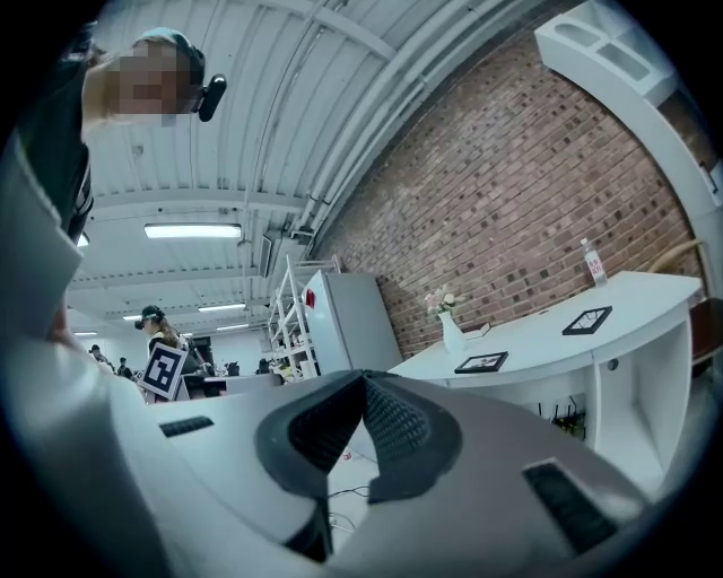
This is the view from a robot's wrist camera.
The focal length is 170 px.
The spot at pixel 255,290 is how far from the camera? 4.16 metres
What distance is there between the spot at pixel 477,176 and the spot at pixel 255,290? 4.93 metres
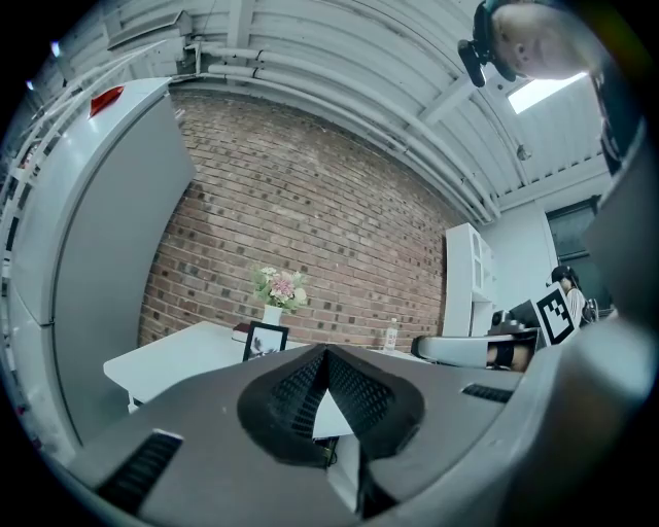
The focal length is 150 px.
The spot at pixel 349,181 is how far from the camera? 1.11 metres
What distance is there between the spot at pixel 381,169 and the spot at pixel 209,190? 1.38 metres
